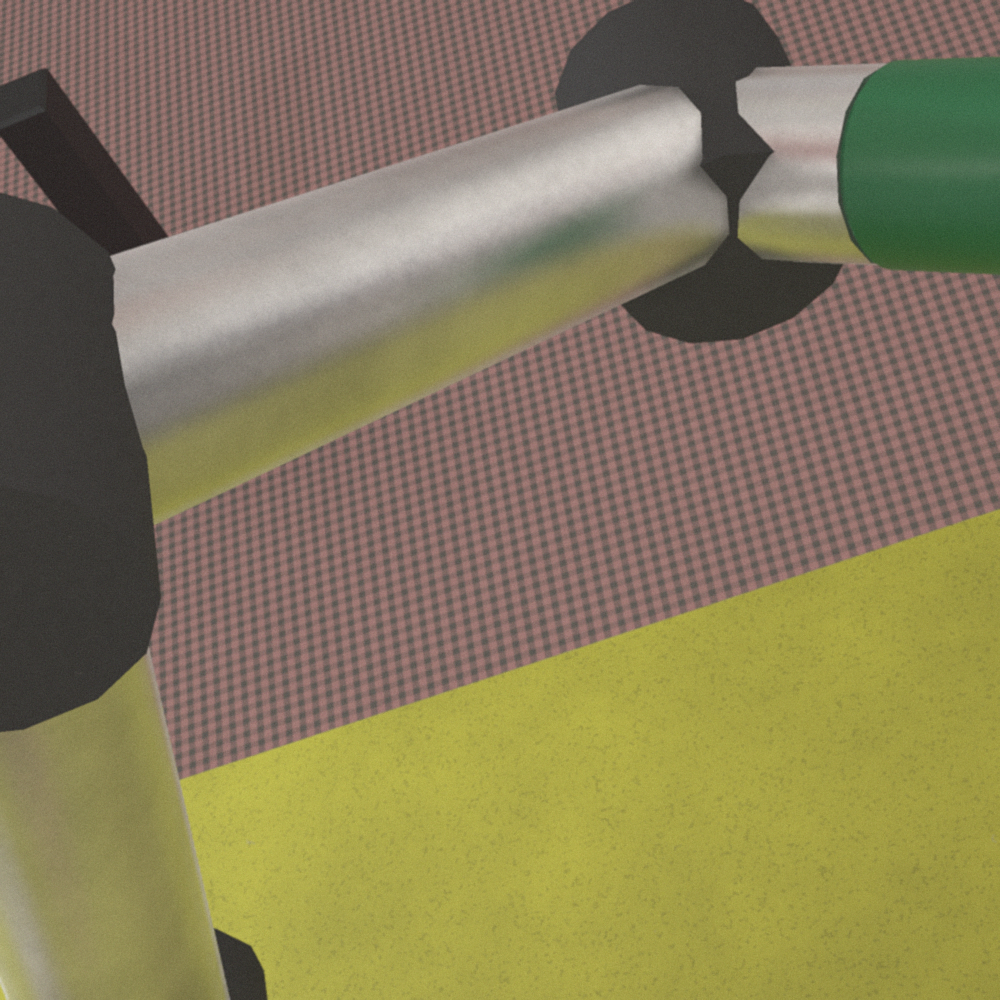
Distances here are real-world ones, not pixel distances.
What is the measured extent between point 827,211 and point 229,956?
0.30m

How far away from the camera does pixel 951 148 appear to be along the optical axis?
567 mm

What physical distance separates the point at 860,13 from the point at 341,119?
1.941ft

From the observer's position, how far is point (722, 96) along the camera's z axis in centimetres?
62.3

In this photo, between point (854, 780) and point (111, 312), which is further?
point (854, 780)

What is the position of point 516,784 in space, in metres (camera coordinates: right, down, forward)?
(0.006, 0.112, 0.815)

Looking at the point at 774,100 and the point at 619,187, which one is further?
the point at 774,100

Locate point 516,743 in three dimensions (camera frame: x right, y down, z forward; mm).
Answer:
(7, 97, 826)

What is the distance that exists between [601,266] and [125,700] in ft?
0.61

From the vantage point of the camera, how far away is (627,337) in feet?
6.49

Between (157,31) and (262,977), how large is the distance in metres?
2.06

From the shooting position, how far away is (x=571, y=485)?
1.90 metres

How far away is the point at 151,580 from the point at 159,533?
167.9 cm

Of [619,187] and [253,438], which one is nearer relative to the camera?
[253,438]

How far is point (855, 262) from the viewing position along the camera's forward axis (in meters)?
0.62

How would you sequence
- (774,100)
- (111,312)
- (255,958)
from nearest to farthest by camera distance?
(111,312)
(774,100)
(255,958)

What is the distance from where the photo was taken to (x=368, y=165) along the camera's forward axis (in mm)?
2268

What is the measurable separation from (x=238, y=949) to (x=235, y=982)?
0.045 feet

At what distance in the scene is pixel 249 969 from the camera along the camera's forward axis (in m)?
0.66

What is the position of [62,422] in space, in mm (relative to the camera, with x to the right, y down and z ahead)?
(-83, -15, 393)

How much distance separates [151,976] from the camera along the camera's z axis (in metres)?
0.54

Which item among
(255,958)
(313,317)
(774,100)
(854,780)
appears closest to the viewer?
(313,317)

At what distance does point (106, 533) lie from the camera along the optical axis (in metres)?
0.39
